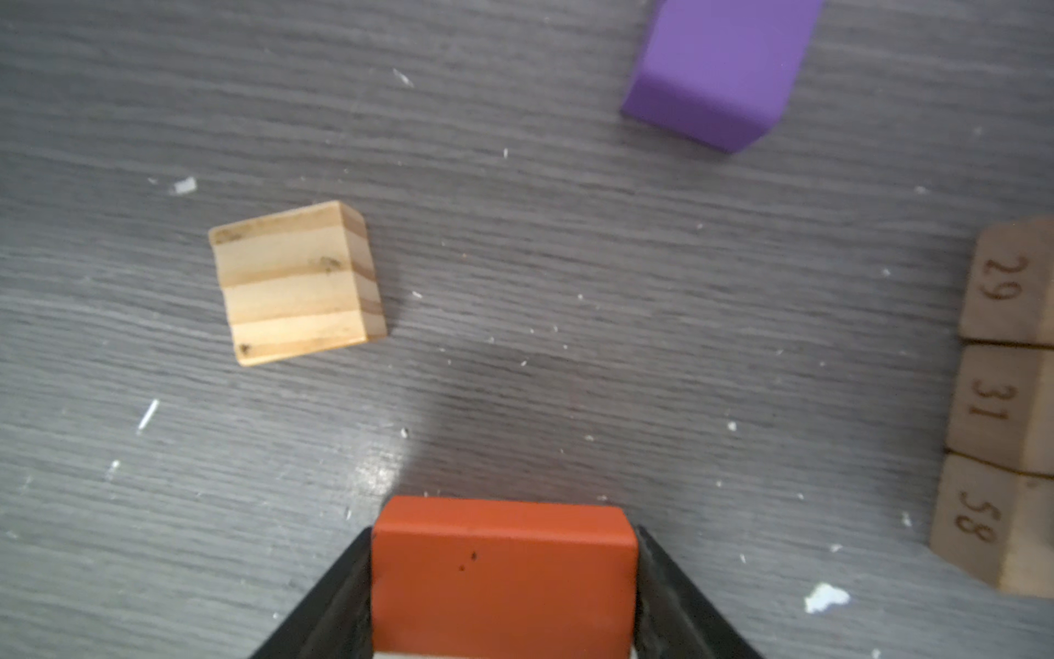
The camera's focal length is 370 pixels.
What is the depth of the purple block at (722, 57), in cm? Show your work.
True size ~ 3.0 cm
Opposite edges: (649, 31), (793, 83)
Size in pixels = sqrt((793 - 649)**2 + (83 - 31)**2) = 153 px
Depth = focal length * true size / size in pixels = 370 * 3.0 / 153 = 7.3 cm
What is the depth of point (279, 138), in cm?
9.2
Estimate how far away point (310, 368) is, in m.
0.096
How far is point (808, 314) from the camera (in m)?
0.091
